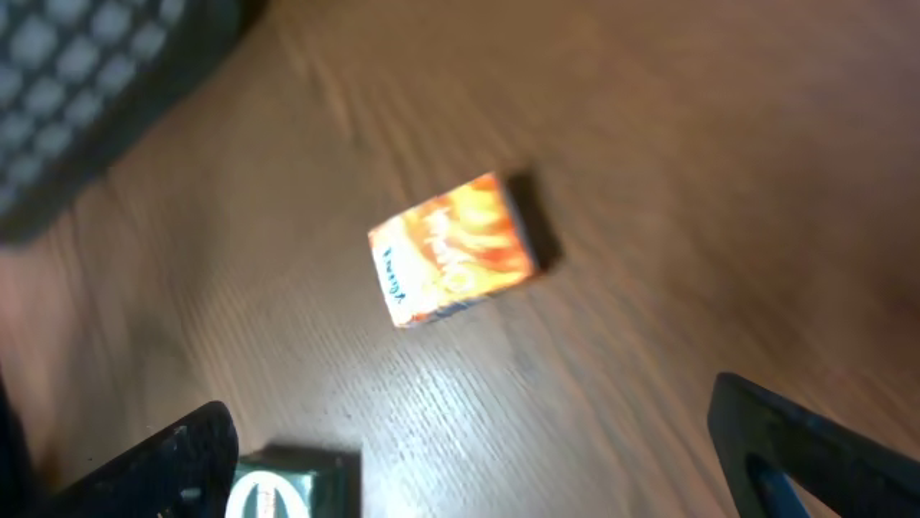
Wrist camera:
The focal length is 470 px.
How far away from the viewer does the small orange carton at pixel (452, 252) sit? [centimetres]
22 centimetres.
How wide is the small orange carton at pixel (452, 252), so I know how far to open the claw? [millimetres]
71 millimetres.
